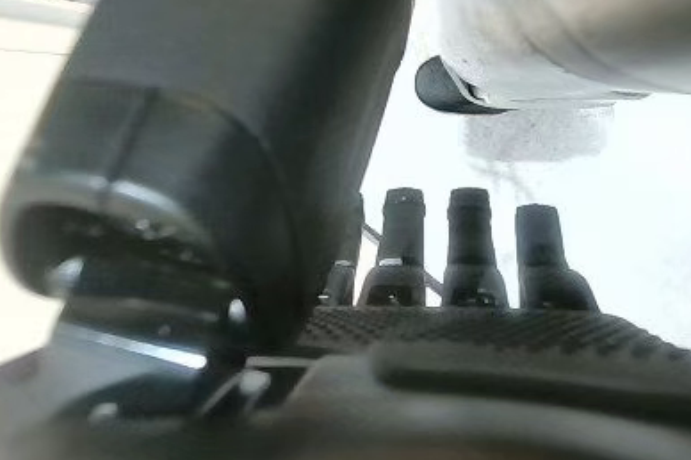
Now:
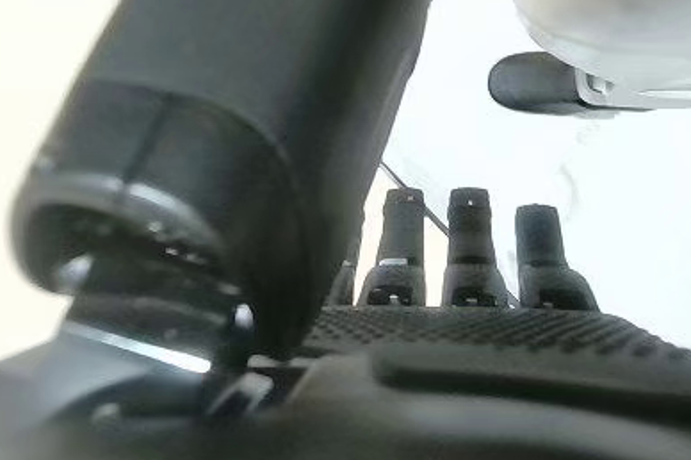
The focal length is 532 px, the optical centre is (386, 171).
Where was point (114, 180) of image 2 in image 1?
moved
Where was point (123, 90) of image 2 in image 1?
on the gripper
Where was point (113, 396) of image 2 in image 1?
on the gripper
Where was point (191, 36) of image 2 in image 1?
moved
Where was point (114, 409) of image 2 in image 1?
on the gripper
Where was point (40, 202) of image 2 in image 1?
on the gripper
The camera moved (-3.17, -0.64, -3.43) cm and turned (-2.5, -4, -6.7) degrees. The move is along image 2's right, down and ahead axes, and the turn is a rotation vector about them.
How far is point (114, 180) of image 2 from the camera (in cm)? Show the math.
Match in image 1: it moved, so can't triangulate
Depth by eye ~ 4.9 cm
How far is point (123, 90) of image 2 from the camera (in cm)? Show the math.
Match in image 1: it moves with the camera, so can't triangulate
Depth by eye ~ 5.3 cm
